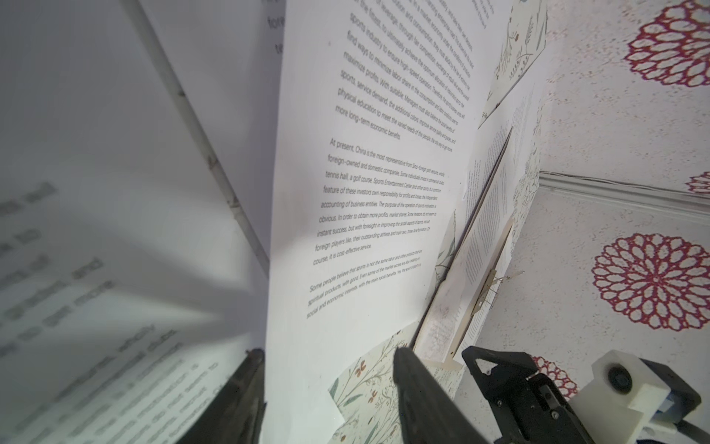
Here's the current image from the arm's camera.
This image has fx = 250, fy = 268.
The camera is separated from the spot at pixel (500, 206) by 15.6 inches.
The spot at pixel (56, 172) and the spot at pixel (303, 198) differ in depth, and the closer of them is the spot at pixel (56, 172).
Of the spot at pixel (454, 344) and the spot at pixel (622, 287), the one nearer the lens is the spot at pixel (454, 344).
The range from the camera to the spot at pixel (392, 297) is 7.9 inches.
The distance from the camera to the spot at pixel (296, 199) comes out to 4.1 inches.
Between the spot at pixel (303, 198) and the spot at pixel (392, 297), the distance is 5.1 inches.
